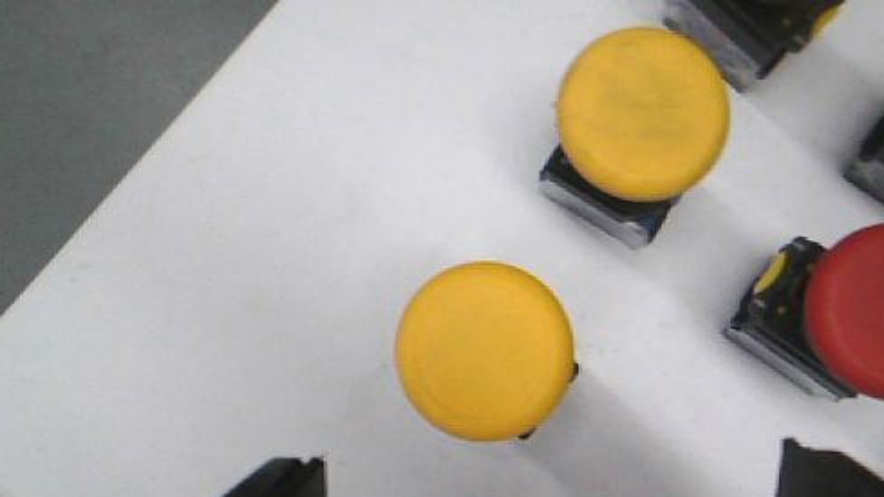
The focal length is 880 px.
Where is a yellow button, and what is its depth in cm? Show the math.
Position in the image: (644, 107)
Endpoints: (642, 28), (642, 201)
Apparent span = 201 − 28 = 173 px
Real span ≈ 3.8 cm
Distance from the camera = focal length × real span ÷ apparent span = 880 × 3.8 ÷ 173 = 19.3 cm
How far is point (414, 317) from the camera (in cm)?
18.6
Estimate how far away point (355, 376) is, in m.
0.257
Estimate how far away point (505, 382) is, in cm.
18.5
